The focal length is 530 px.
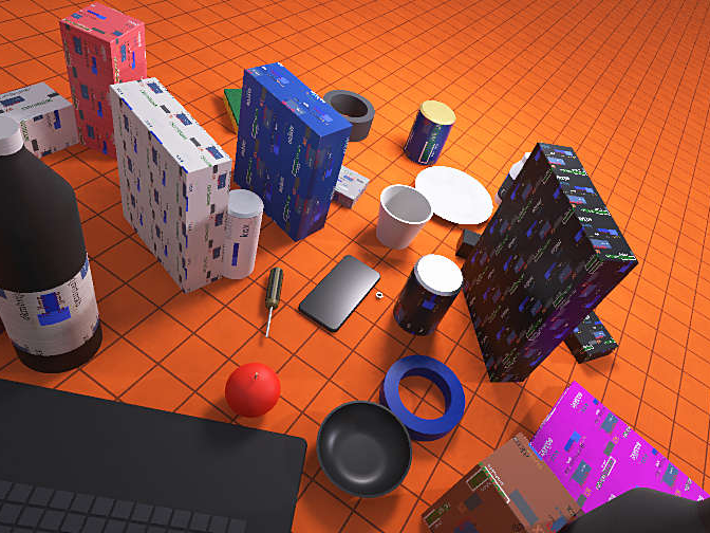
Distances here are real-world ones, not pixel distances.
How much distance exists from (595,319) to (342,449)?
1.603 feet

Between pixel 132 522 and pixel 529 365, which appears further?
pixel 529 365

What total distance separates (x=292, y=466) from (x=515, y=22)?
5.251 ft

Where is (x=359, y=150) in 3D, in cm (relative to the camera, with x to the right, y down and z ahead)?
(1.1, -22.8, 104.8)

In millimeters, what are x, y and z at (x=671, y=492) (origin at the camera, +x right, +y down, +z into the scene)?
(436, 311, 696)

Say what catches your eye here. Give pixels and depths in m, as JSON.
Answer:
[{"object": "bowl", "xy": [363, 448], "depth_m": 0.657}, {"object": "box", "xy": [32, 113], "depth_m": 0.793}, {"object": "can", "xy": [429, 132], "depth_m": 1.004}]

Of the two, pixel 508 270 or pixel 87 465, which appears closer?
pixel 87 465

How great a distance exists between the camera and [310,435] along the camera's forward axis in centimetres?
65.8

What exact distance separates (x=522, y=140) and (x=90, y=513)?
109.5 centimetres

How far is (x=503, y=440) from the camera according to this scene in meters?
0.713

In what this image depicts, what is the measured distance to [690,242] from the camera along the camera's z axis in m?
1.136

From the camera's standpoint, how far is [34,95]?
0.818 m

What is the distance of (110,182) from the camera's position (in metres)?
0.842

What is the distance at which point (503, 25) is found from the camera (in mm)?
1649

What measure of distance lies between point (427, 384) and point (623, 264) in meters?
0.311

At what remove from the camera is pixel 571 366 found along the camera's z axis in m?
0.824

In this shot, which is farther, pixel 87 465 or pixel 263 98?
pixel 263 98

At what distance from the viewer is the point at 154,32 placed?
3.709ft
